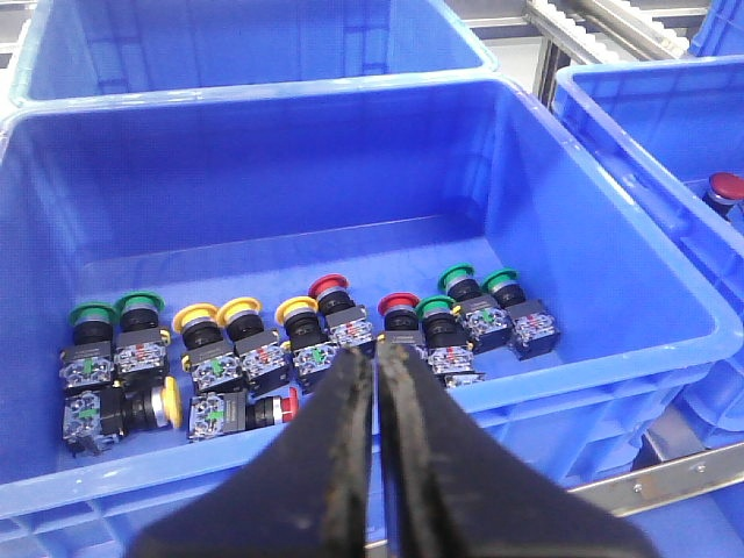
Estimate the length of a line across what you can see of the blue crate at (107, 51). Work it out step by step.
Real size ≈ 42.4 cm
Opposite edges: (21, 52), (479, 42)
Size in the image = √((479 - 21)² + (52 - 42)²) = 458 px
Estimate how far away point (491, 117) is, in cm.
54.3
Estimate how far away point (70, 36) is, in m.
0.625
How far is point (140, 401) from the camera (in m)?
0.411
